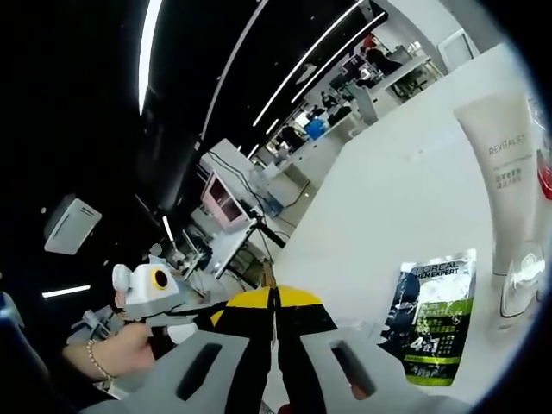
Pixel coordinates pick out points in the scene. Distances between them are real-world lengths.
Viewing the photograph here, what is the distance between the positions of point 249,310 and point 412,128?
67.2 cm

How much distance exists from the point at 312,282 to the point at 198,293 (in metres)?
1.712

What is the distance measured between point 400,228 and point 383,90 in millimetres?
2172

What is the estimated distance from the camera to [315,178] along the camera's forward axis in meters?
3.009

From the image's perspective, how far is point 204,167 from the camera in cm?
81.3

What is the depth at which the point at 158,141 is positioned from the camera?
1.933ft

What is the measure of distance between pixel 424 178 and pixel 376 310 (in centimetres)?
27.7

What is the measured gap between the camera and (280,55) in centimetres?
303.7

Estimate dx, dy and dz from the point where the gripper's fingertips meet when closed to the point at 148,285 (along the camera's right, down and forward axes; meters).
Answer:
(-0.158, 0.036, 0.037)

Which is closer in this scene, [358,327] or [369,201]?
[358,327]

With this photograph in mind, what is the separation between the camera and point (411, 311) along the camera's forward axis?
0.142 metres

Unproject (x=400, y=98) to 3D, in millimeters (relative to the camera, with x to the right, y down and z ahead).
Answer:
(2198, -1887, 2162)

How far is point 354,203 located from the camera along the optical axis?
467mm

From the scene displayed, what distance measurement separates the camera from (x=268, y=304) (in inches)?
3.43

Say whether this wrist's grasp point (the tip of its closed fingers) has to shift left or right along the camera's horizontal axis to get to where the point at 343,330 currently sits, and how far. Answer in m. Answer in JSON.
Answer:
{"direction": "right", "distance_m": 0.016}

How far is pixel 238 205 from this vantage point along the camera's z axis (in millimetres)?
667

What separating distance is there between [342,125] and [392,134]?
2.186 meters

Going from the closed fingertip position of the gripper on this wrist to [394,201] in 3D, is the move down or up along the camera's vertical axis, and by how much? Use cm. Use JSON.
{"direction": "up", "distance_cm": 6.9}

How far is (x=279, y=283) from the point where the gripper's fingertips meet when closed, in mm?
373

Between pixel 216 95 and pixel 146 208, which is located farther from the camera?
pixel 216 95

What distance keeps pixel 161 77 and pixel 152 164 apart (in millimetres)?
2069

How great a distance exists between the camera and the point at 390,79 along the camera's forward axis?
61.96 inches

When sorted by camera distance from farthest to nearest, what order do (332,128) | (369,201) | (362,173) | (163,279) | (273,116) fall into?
(273,116) → (332,128) → (362,173) → (369,201) → (163,279)

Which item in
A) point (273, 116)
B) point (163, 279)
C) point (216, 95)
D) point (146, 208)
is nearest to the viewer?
point (163, 279)

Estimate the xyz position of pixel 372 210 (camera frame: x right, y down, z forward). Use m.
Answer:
(0.226, 0.007, 0.375)

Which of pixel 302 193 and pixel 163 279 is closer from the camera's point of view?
pixel 163 279

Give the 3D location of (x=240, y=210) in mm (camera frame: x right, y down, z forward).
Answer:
(-124, 8, 676)
